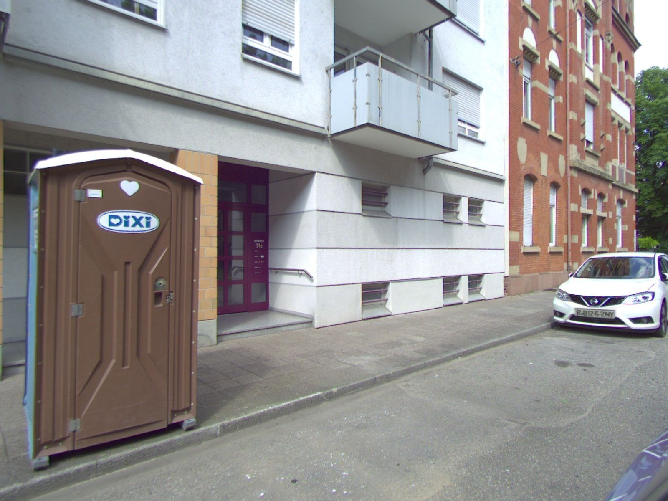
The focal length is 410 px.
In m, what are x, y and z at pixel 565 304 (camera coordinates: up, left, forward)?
(-1.00, -4.50, 8.19)

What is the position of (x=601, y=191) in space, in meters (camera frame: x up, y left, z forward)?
(2.57, -12.02, 18.92)

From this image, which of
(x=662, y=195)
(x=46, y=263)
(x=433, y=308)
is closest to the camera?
(x=46, y=263)

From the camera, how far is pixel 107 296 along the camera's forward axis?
304 cm

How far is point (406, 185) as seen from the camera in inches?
373

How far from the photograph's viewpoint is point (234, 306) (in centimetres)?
821

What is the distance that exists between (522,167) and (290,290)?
936 centimetres

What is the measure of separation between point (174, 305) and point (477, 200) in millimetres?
9064

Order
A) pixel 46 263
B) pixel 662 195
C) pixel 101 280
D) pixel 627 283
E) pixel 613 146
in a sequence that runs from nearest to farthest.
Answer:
pixel 46 263 → pixel 101 280 → pixel 627 283 → pixel 613 146 → pixel 662 195

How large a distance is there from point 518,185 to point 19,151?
503 inches

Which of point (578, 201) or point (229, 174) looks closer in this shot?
point (229, 174)

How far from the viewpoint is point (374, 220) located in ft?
28.8

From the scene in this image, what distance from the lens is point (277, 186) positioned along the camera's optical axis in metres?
8.60

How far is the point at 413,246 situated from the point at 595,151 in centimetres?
1365

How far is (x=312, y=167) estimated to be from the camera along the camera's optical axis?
7574 mm

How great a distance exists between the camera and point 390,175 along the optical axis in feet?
29.9

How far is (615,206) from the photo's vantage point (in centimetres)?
2050

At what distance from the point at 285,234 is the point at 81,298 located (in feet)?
18.3

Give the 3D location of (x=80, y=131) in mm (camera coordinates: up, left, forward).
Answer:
(1422, 3156, 5062)

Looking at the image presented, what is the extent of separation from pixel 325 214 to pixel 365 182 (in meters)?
1.46

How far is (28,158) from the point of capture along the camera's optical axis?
18.9ft

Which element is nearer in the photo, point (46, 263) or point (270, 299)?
point (46, 263)

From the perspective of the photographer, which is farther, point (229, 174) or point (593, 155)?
point (593, 155)
